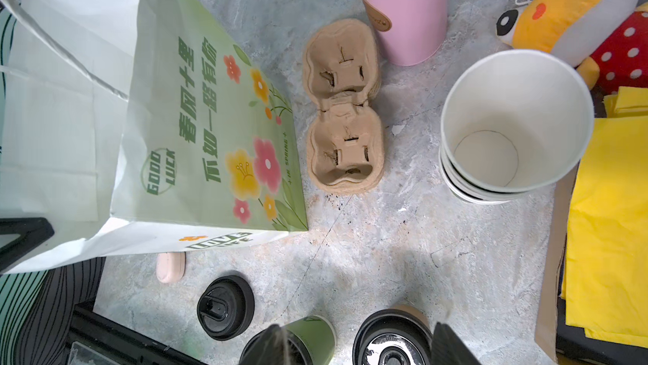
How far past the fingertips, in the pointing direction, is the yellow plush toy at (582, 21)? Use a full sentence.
Along where the gripper points, the separation between its tips and the yellow plush toy at (582, 21) is 9.7 in.
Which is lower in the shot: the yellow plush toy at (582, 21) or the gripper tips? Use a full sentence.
The gripper tips are lower in the shot.
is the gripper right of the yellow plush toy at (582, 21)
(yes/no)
no
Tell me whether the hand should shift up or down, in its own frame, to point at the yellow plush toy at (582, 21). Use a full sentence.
To aim directly at the yellow plush toy at (582, 21), the end effector must shift, in its own frame, up.
